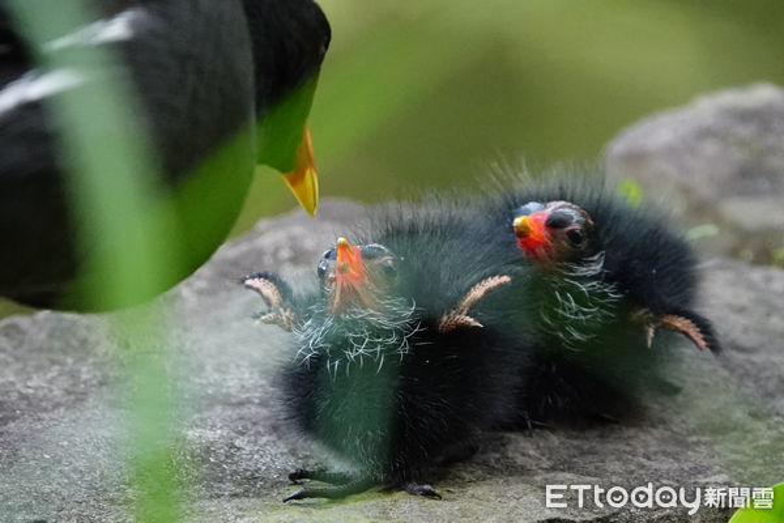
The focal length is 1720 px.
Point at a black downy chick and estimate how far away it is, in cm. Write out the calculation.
Location: (396, 353)
Opposite edges: (352, 492), (443, 215)
Apparent size = √((443 − 352)² + (492 − 215)²) = 292 px
True size ≈ 8.2 cm
Depth = focal length × true size / apparent size = 1720 × 8.2 / 292 = 48.3 cm
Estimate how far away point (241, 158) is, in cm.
40.8
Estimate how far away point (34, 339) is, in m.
0.604
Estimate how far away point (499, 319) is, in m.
0.501
